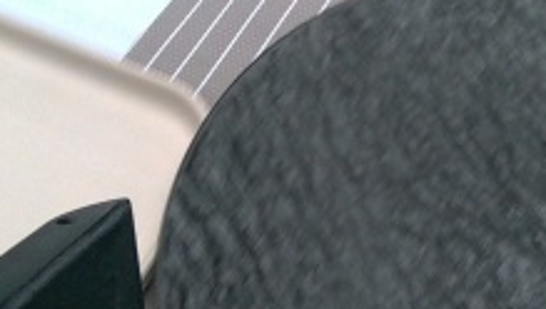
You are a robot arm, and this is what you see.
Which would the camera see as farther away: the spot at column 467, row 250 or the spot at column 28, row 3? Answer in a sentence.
The spot at column 28, row 3, it's more distant.

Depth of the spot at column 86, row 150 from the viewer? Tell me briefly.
Roughly 208 mm from the viewpoint.

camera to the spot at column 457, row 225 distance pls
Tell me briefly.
158 mm, roughly.

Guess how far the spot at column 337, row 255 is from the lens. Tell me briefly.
About 157 mm.

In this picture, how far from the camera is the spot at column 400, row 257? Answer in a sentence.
It's 155 mm away.

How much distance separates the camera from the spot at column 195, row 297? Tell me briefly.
150 mm from the camera.

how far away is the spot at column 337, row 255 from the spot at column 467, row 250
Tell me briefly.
About 39 mm apart.

